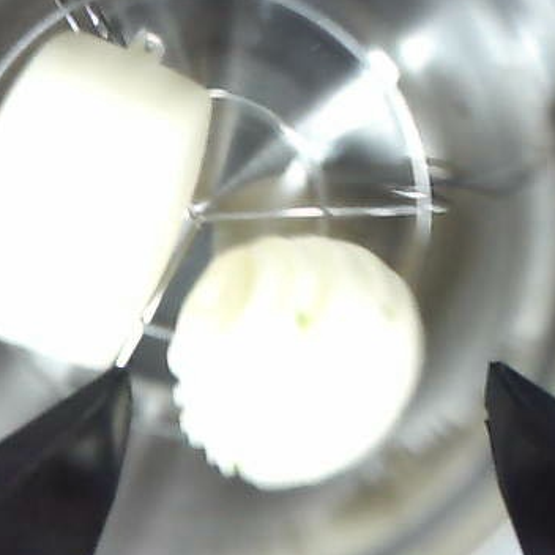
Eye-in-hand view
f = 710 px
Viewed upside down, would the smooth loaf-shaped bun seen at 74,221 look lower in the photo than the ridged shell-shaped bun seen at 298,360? Yes.
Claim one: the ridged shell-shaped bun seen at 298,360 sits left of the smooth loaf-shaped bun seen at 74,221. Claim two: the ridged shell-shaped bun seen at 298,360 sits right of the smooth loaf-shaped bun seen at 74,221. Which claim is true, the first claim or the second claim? The second claim.
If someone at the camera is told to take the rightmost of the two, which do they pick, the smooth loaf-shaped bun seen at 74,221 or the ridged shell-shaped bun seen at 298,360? The ridged shell-shaped bun.
